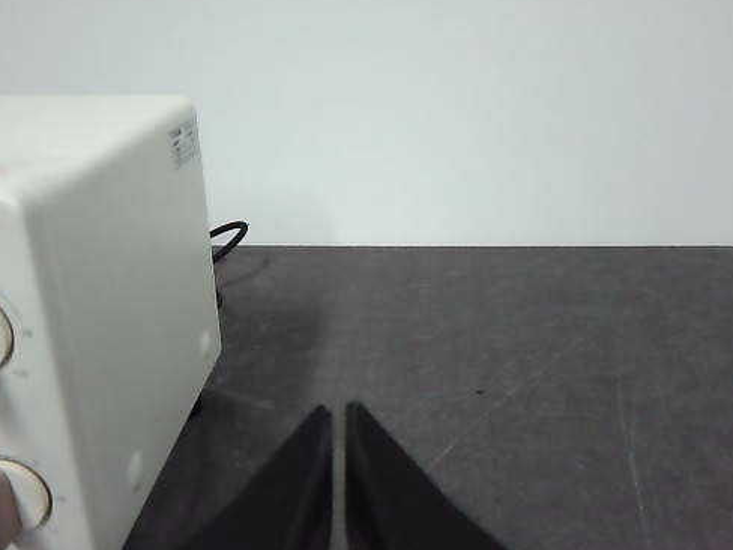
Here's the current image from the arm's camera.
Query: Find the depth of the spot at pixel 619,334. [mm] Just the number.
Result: 563
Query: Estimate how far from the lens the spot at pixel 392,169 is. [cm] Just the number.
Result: 72.1
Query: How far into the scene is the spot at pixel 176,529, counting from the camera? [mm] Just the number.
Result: 361
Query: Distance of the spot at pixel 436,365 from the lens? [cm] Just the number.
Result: 51.8
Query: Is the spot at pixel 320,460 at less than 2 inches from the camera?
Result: Nope.
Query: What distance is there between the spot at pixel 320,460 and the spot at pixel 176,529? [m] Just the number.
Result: 0.299
